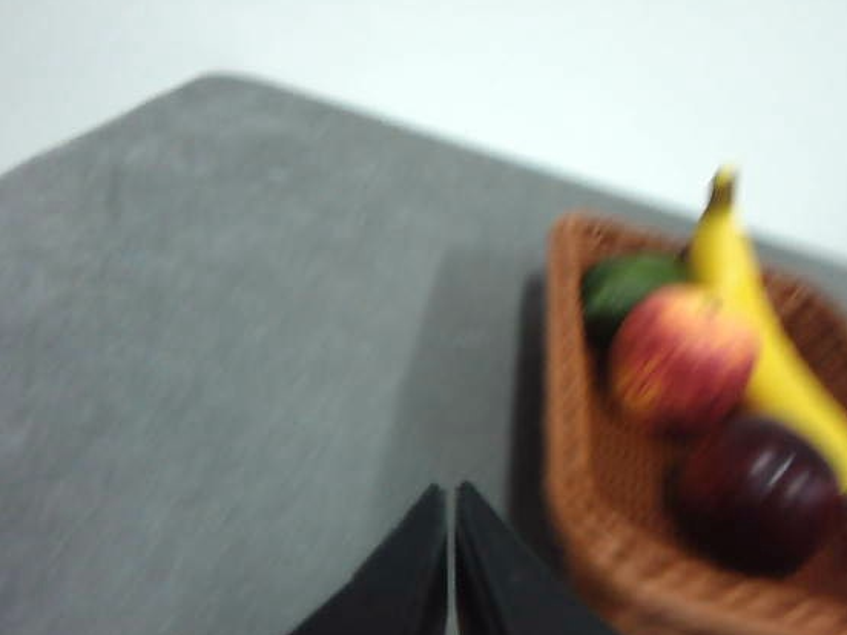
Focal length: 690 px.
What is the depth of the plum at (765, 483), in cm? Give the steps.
Actual size: about 5.9 cm
Opposite edges: (707, 553), (801, 441)
Apparent size = sqrt((801 - 707)^2 + (553 - 441)^2) = 146 px
Distance = focal length * actual size / apparent size = 690 * 5.9 / 146 = 27.9 cm
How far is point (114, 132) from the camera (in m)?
0.515
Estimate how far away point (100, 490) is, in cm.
25.7
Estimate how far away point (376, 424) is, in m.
0.329
